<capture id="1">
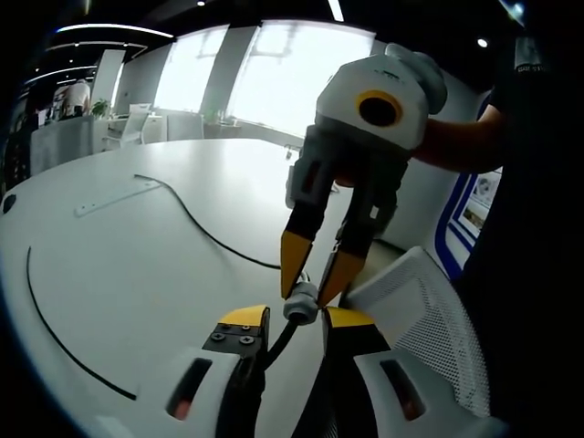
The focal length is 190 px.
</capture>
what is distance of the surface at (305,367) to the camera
Its depth is about 7.9 in.
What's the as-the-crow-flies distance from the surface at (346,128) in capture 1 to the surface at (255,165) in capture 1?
I get 36.2 in.
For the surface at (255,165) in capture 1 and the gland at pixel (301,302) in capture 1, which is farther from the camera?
The surface at (255,165) in capture 1, I'd say.
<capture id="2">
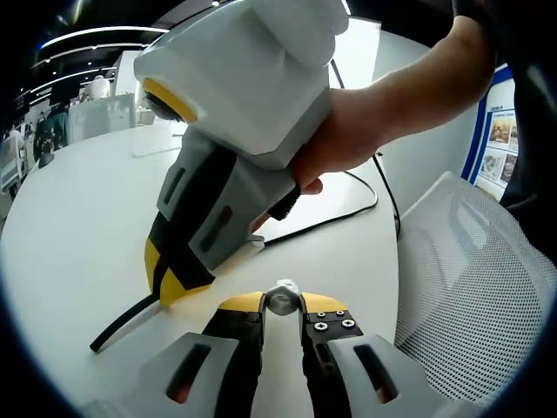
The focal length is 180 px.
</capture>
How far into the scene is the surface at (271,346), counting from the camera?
About 4.3 in.
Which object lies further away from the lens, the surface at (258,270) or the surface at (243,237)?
Looks like the surface at (258,270).
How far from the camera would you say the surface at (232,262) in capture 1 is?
The surface at (232,262) in capture 1 sits about 13.2 in away.
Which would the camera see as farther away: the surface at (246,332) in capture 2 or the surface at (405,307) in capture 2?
That would be the surface at (405,307) in capture 2.
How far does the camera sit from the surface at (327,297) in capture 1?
Close to 5.1 in.
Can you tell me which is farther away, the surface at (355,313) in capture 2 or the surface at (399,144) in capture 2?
The surface at (399,144) in capture 2 is the farther one.
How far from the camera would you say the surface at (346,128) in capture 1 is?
4.6 in.
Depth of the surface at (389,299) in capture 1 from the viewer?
The depth is 10.7 in.
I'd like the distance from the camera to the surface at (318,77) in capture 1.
The depth is 81.1 in.
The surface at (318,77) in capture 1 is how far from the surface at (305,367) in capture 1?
112.1 in or so.
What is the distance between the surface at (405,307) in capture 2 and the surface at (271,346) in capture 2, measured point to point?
6.7 in
